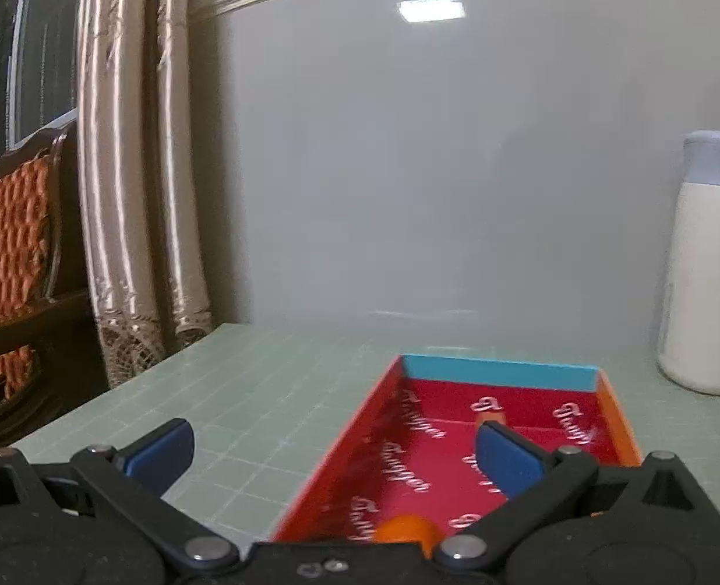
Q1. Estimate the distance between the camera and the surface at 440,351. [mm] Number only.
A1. 531

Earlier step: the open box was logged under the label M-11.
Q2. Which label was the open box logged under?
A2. M-11

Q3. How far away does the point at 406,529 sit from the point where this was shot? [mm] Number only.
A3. 180

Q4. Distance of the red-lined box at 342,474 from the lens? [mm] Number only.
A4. 229

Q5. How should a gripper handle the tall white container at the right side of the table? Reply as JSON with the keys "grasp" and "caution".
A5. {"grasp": "close the fingers around the sides of the body, keeping it upright", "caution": "approach slowly, as it is tall and could tip over"}

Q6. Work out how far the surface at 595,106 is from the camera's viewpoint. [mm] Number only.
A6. 454

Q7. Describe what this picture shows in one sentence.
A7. A black gripper with blue finger pads is in front of a green table holding an open box with a red printed lining and a tall white container, with a grey wall, a shiny curtain and a dark wooden chair behind.

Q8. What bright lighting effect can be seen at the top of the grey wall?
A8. A reflected white light

